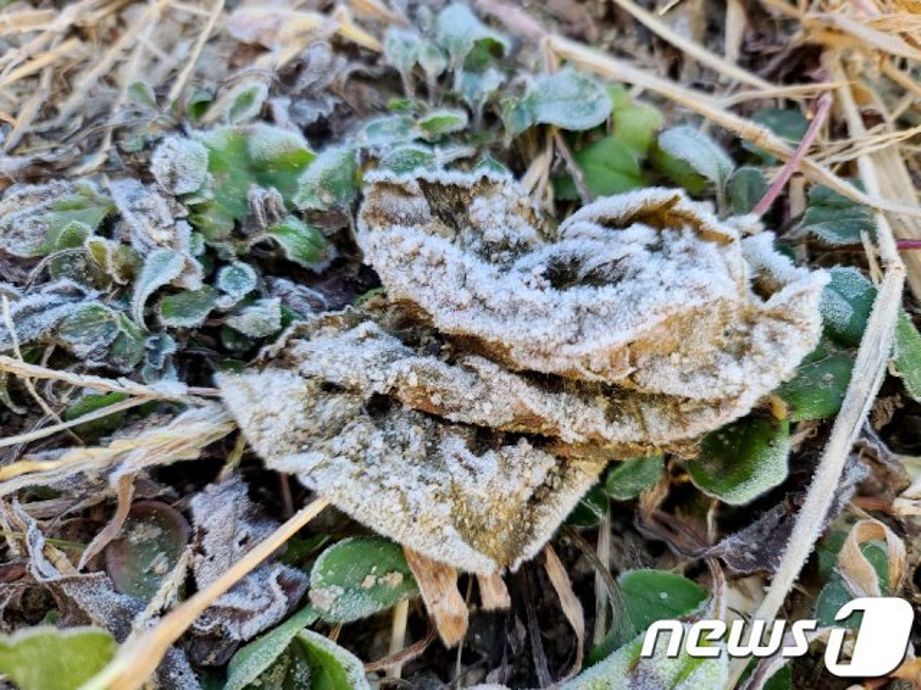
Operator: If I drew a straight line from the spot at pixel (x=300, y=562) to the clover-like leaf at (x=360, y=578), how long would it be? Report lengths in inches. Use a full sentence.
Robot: Measured point to point, the spot at pixel (x=300, y=562) and the clover-like leaf at (x=360, y=578) are 0.5 inches apart.
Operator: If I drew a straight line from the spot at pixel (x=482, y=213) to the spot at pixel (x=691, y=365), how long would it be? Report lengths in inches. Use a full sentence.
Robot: Measured point to point, the spot at pixel (x=482, y=213) and the spot at pixel (x=691, y=365) are 1.6 inches apart.
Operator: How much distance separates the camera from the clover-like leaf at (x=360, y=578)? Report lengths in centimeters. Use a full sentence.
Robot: Looking through the camera, the clover-like leaf at (x=360, y=578) is about 16.2 centimeters away.
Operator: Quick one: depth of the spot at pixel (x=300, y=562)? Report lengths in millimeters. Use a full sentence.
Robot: Relative to the camera, the spot at pixel (x=300, y=562) sits at a depth of 170 millimeters.
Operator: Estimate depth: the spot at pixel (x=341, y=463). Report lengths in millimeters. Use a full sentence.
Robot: Relative to the camera, the spot at pixel (x=341, y=463) sits at a depth of 159 millimeters.
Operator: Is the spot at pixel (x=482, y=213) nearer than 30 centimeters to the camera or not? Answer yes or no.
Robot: yes
